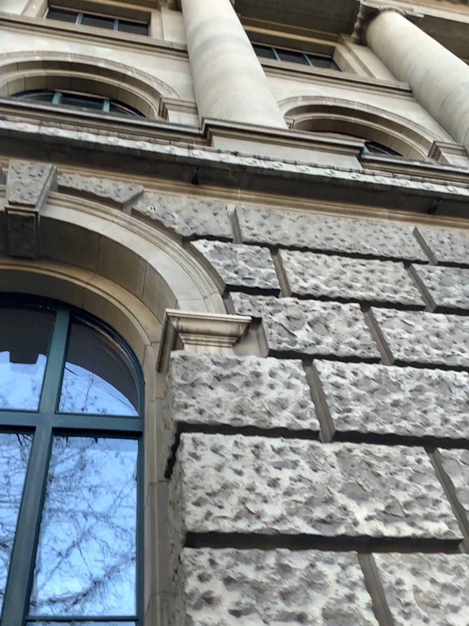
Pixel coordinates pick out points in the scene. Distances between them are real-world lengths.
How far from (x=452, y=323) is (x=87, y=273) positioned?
216 centimetres

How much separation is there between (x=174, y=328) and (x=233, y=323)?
30cm

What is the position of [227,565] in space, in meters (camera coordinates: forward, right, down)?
(2.05, -0.02, 0.84)

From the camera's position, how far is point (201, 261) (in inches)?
140

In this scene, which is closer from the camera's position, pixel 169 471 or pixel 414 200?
pixel 169 471

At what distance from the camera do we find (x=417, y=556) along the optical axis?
89.7 inches

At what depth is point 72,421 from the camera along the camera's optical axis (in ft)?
10.6

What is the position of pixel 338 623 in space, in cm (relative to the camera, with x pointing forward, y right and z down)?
(199, 34, 100)

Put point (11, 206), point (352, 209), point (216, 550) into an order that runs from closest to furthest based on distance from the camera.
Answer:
point (216, 550)
point (11, 206)
point (352, 209)

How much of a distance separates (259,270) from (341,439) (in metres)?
1.26

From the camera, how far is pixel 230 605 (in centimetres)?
195

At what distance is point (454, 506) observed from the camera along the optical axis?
249cm

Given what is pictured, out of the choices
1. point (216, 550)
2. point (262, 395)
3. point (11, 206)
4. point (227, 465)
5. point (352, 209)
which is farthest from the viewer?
point (352, 209)

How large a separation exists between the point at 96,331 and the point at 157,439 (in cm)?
155

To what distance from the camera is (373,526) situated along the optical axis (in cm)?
233

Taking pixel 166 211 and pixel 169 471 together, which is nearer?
pixel 169 471

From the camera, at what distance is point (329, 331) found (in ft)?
10.6

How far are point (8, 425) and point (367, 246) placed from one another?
2427 mm

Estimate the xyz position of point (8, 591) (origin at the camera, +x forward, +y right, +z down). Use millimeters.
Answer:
(2496, -922, 1136)

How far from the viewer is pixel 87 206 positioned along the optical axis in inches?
151

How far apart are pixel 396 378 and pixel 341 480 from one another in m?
0.77

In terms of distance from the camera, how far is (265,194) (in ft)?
14.4
